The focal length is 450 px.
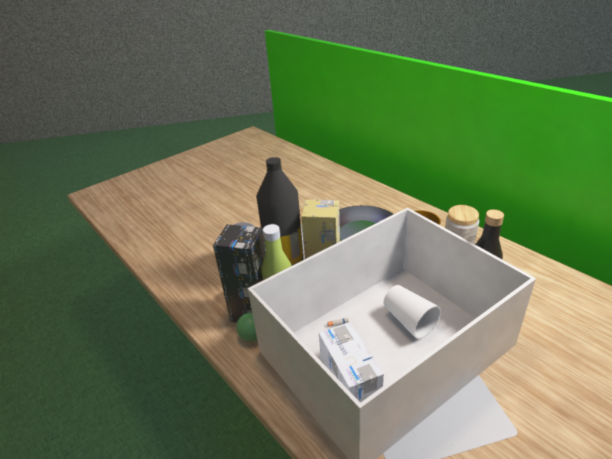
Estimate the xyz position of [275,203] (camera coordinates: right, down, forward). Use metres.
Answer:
(-0.061, -0.051, 0.906)

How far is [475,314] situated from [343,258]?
0.966ft

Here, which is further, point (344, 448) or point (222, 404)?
point (222, 404)

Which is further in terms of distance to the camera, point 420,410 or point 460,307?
point 460,307

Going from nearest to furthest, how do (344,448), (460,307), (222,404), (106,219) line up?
1. (344,448)
2. (460,307)
3. (106,219)
4. (222,404)

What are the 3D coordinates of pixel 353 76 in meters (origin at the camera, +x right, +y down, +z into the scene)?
(0.156, -0.500, 1.473)

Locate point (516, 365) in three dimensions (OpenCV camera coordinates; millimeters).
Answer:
(391, 252, 837)

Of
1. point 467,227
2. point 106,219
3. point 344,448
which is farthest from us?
point 106,219

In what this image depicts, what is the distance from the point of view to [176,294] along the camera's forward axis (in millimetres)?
1056

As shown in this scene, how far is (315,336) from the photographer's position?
920 millimetres

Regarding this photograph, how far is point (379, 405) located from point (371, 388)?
0.132 metres

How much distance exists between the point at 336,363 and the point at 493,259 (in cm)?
34.6

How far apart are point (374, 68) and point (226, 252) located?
0.844 m

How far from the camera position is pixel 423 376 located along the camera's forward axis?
2.220 ft

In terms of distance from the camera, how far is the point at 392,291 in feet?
3.021

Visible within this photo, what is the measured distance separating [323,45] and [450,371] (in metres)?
1.169

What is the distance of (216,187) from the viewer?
4.796 ft

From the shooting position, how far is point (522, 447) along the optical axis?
0.712m

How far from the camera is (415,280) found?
1.036 meters

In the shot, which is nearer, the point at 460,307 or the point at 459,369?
the point at 459,369

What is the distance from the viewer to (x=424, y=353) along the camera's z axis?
868mm

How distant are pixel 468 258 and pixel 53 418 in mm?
1569

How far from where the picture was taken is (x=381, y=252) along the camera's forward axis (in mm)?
989
